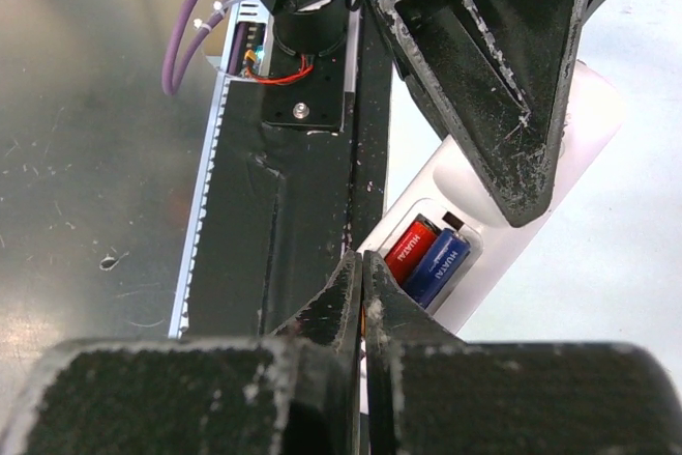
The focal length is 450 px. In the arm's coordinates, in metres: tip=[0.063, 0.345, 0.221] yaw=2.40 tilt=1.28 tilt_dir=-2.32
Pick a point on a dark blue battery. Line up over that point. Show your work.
Dark blue battery: pixel (444, 257)
Where the gripper would land: (358, 335)
Offset right in the image ≈ 0.026 m
Offset up in the image ≈ 0.000 m
Image right, in the arm's axes = (cos(yaw), sin(yaw)) = (cos(2.40), sin(2.40)) = (-0.737, 0.675)
Image up, in the arm's axes = (-sin(yaw), cos(yaw)) = (-0.675, -0.737)
Move = offset right × image right + offset up × image up = 0.026 × (-0.737, 0.675) + 0.000 × (-0.675, -0.737) = (-0.019, 0.018) m
New position = tip + move = (0.063, 0.345) + (-0.019, 0.018) = (0.044, 0.363) m
Distance to move = √((-0.019)² + 0.018²) = 0.026 m
Already lined up (within 0.02 m)? 0.026 ≥ 0.02, so no
